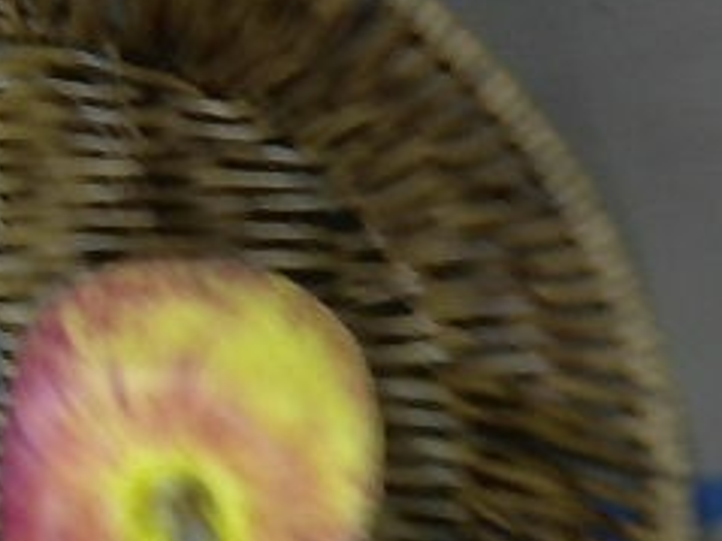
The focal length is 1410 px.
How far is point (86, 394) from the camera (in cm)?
25.1
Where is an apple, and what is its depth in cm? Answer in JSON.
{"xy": [188, 463], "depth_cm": 24.8}
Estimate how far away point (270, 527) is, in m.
0.249
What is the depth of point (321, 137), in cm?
29.1
